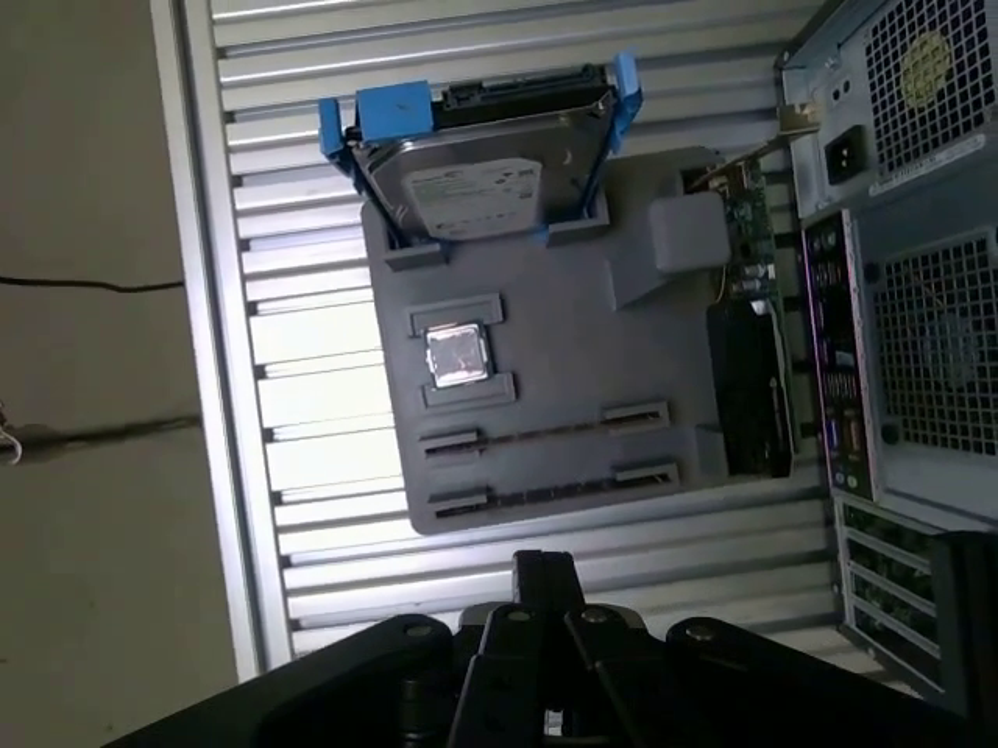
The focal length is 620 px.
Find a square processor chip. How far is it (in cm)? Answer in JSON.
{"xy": [456, 346], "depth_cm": 36.0}
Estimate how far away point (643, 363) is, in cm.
37.1
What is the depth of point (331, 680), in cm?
9.3
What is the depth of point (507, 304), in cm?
37.1
